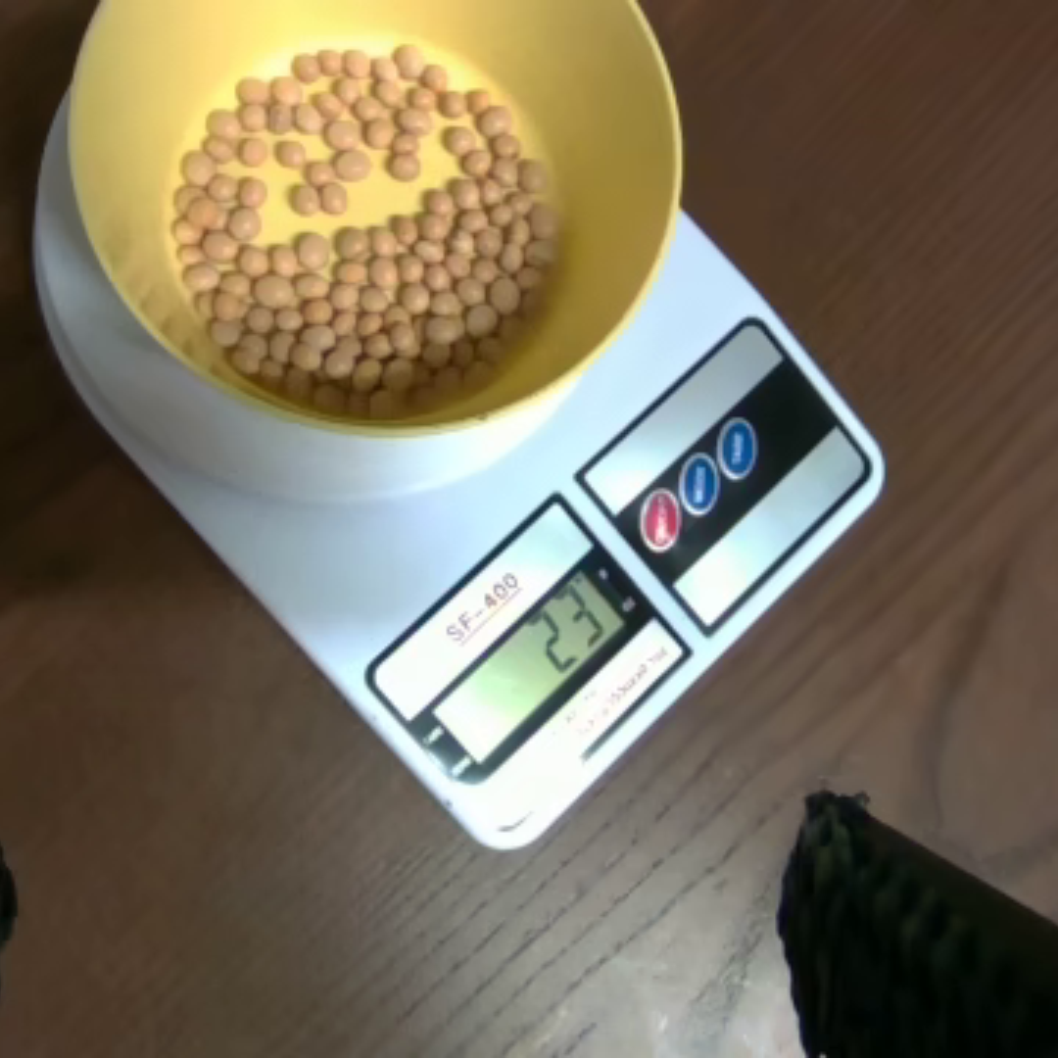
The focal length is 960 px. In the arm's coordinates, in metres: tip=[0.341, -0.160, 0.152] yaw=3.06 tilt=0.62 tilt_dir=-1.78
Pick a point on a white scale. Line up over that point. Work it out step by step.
White scale: at (630, 592)
Where the gripper would land: (340, 753)
Offset right in the image ≈ 0.073 m
Offset up in the image ≈ 0.043 m
Image right, in the arm's axes = (cos(yaw), sin(yaw)) = (cos(3.06), sin(3.06)) = (-0.997, 0.082)
Image up, in the arm's axes = (-sin(yaw), cos(yaw)) = (-0.082, -0.997)
Move = offset right × image right + offset up × image up = 0.073 × (-0.997, 0.082) + 0.043 × (-0.082, -0.997) = (-0.076, -0.037) m
Target = tip + move = (0.341, -0.160) + (-0.076, -0.037) = (0.265, -0.197) m
Length of the move = √((-0.076)² + (-0.037)²) = 0.085 m
Lined up before the move (within 0.02 m)? 0.085 ≥ 0.02, so no
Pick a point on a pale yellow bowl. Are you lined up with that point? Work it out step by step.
Pale yellow bowl: at (368, 207)
Where the gripper would land: (340, 753)
Offset right in the image ≈ 0.002 m
Offset up in the image ≈ 0.132 m
Image right, in the arm's axes = (cos(yaw), sin(yaw)) = (cos(3.06), sin(3.06)) = (-0.997, 0.082)
Image up, in the arm's axes = (-sin(yaw), cos(yaw)) = (-0.082, -0.997)
Move = offset right × image right + offset up × image up = 0.002 × (-0.997, 0.082) + 0.132 × (-0.082, -0.997) = (-0.013, -0.131) m
Target = tip + move = (0.341, -0.160) + (-0.013, -0.131) = (0.328, -0.291) m
Length of the move = √((-0.013)² + (-0.131)²) = 0.132 m
Lined up (within 0.02 m)? 0.132 ≥ 0.02, so no
